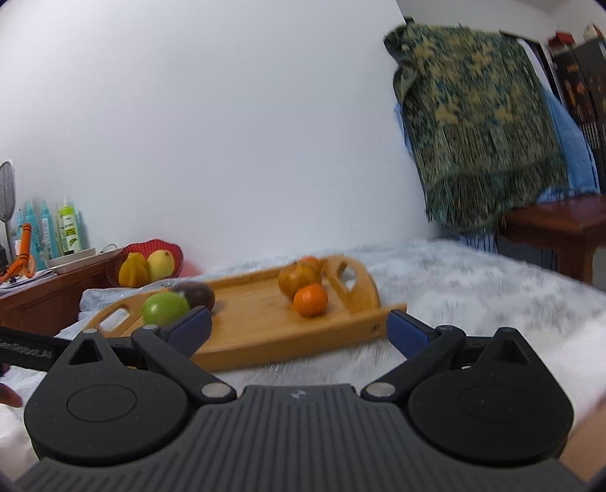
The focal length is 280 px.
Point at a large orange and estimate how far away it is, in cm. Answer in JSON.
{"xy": [310, 301], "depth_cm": 28.2}
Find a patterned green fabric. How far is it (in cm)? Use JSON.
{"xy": [468, 89], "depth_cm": 63.5}
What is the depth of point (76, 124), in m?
0.728
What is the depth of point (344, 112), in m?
0.739
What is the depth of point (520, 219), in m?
0.513
